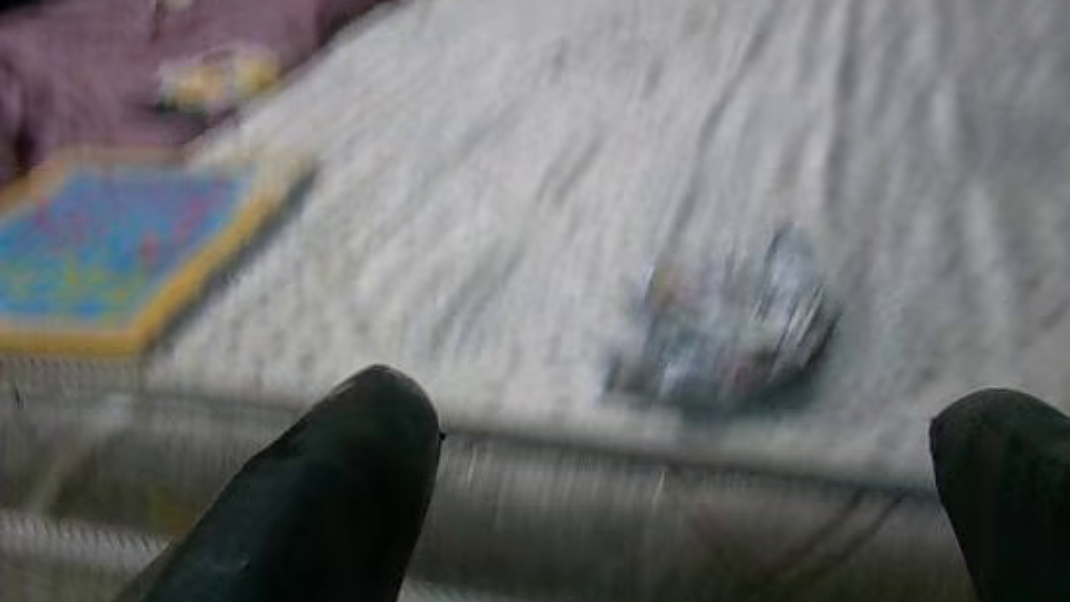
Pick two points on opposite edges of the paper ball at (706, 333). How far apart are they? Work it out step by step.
Real span ≈ 7.6 cm
Edge pixels: (606, 360), (830, 300)
Span in pixels = sqrt((830 - 606)^2 + (360 - 300)^2) = 232 px
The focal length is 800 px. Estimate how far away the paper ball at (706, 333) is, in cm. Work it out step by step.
Depth = focal length * real span / span in pixels = 800 * 7.6 / 232 = 26.2 cm
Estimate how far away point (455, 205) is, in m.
0.345
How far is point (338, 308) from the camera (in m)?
0.301
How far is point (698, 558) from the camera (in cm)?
20.3
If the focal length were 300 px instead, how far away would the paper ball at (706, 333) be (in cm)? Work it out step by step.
Depth = focal length * real span / span in pixels = 300 * 7.6 / 232 = 9.8 cm
